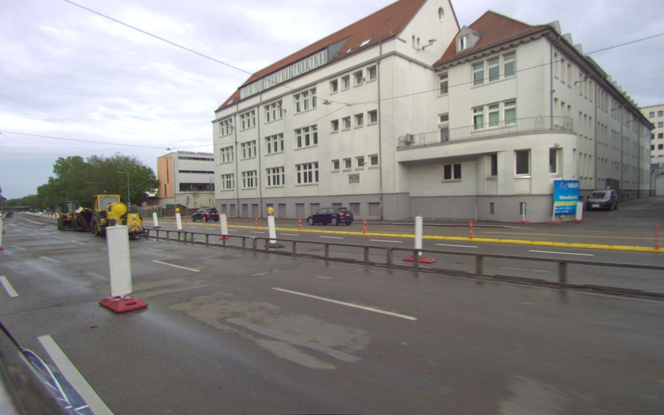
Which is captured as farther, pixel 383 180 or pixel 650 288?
pixel 383 180

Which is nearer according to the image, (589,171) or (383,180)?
(383,180)

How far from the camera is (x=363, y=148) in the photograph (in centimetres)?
3093

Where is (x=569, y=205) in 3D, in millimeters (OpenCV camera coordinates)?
(15519, -39, 22122)

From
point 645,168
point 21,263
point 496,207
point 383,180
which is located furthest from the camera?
point 645,168

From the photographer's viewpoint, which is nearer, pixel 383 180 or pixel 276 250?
pixel 276 250

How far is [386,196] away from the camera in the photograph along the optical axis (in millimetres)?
29236

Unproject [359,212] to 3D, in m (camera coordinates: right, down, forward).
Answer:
(2.98, 0.52, 31.48)

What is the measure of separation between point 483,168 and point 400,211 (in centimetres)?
722

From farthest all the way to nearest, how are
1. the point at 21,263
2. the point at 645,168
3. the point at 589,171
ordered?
the point at 645,168
the point at 589,171
the point at 21,263

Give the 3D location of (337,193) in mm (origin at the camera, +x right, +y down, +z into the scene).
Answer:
(1034, -1227, 33368)

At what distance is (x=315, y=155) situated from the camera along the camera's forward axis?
117 ft

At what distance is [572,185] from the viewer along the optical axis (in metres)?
22.3

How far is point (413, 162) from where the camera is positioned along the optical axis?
90.3 feet

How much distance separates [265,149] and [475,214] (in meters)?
25.7

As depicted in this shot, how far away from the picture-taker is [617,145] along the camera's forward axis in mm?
44251

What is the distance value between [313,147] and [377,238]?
2224cm

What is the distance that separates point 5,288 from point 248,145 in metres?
38.7

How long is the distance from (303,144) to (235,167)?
45.7ft

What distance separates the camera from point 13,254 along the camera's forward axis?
14.6 m

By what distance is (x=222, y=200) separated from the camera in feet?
164

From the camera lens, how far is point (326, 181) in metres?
34.3

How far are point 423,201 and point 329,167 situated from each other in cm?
994
